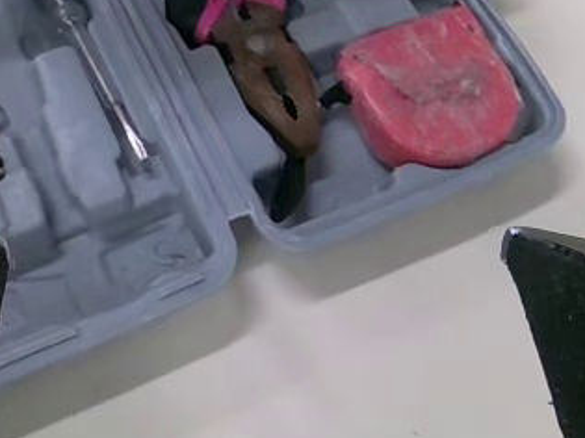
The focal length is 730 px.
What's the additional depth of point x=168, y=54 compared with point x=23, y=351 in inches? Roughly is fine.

2 inches

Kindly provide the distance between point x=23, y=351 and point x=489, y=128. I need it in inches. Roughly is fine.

7 inches

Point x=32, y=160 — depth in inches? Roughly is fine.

9 inches

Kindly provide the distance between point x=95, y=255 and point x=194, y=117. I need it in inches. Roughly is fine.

2 inches

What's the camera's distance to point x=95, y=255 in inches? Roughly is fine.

9 inches

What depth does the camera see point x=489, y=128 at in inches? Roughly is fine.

10 inches

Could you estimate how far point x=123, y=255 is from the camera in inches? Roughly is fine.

9 inches

